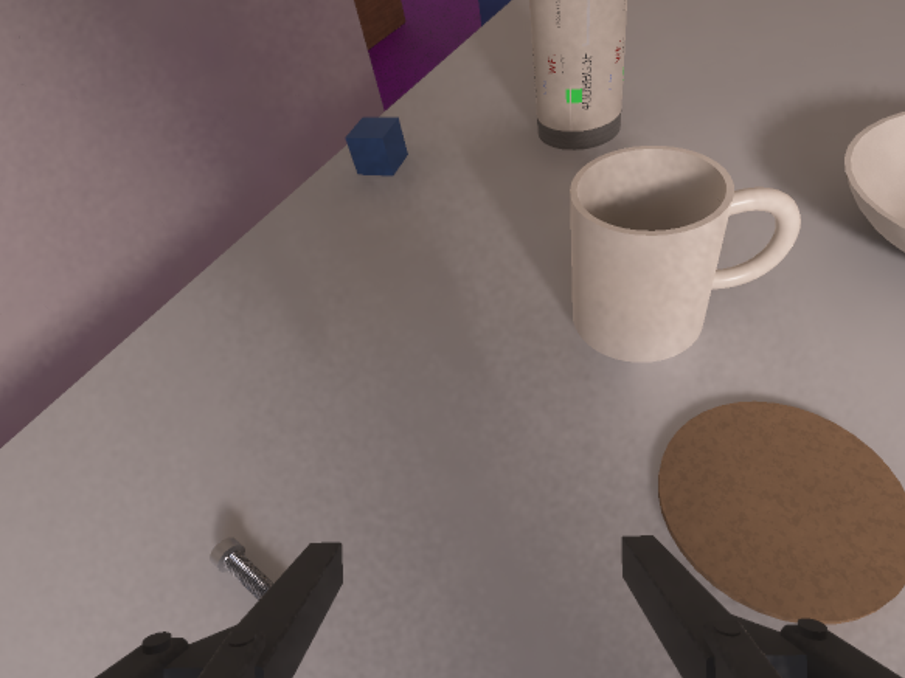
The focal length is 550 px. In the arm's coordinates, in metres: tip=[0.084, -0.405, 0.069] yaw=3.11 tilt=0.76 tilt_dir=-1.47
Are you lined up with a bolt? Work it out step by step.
Bolt: pixel (239, 567)
Where the gripper would land, going straight down: (508, 630)
Offset right in the image ≈ -0.107 m
Offset up in the image ≈ 0.027 m
Image right, in the arm's axes = (cos(yaw), sin(yaw)) = (cos(3.11), sin(3.11)) = (-1.000, 0.032)
Image up, in the arm's axes = (-sin(yaw), cos(yaw)) = (-0.032, -1.000)
Move = offset right · image right + offset up · image up = -0.107 · (-1.000, 0.032) + 0.027 · (-0.032, -1.000) = (0.106, -0.030) m
Goal = tip + move = (0.084, -0.405) + (0.106, -0.030) = (0.190, -0.435) m
Length of the move = √(0.106² + (-0.030)²) = 0.110 m
Lined up (within 0.02 m)? 0.110 ≥ 0.02, so no
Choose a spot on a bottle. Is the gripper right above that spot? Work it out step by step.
Bottle: pixel (578, 53)
Where the gripper would land, going straight down: (508, 630)
Offset right in the image ≈ 0.071 m
Offset up in the image ≈ 0.325 m
Image right, in the arm's axes = (cos(yaw), sin(yaw)) = (cos(3.11), sin(3.11)) = (-1.000, 0.032)
Image up, in the arm's axes = (-sin(yaw), cos(yaw)) = (-0.032, -1.000)
Move = offset right · image right + offset up · image up = 0.071 · (-1.000, 0.032) + 0.325 · (-0.032, -1.000) = (-0.081, -0.323) m
Goal = tip + move = (0.084, -0.405) + (-0.081, -0.323) = (0.003, -0.728) m
Length of the move = √((-0.081)² + (-0.323)²) = 0.333 m
Lined up (within 0.02 m)? 0.333 ≥ 0.02, so no
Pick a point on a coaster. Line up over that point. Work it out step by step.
Coaster: pixel (787, 512)
Where the gripper would land, going straight down: (508, 630)
Offset right in the image ≈ 0.110 m
Offset up in the image ≈ 0.034 m
Image right, in the arm's axes = (cos(yaw), sin(yaw)) = (cos(3.11), sin(3.11)) = (-1.000, 0.032)
Image up, in the arm's axes = (-sin(yaw), cos(yaw)) = (-0.032, -1.000)
Move = offset right · image right + offset up · image up = 0.110 · (-1.000, 0.032) + 0.034 · (-0.032, -1.000) = (-0.111, -0.030) m
Goal = tip + move = (0.084, -0.405) + (-0.111, -0.030) = (-0.027, -0.435) m
Length of the move = √((-0.111)² + (-0.030)²) = 0.115 m
Lined up before moving (within 0.02 m)? 0.115 ≥ 0.02, so no
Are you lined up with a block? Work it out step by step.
Block: pixel (377, 146)
Where the gripper would land, going straight down: (508, 630)
Offset right in the image ≈ -0.077 m
Offset up in the image ≈ 0.327 m
Image right, in the arm's axes = (cos(yaw), sin(yaw)) = (cos(3.11), sin(3.11)) = (-1.000, 0.032)
Image up, in the arm's axes = (-sin(yaw), cos(yaw)) = (-0.032, -1.000)
Move = offset right · image right + offset up · image up = -0.077 · (-1.000, 0.032) + 0.327 · (-0.032, -1.000) = (0.067, -0.329) m
Goal = tip + move = (0.084, -0.405) + (0.067, -0.329) = (0.151, -0.734) m
Length of the move = √(0.067² + (-0.329)²) = 0.336 m
Lined up (within 0.02 m)? 0.336 ≥ 0.02, so no
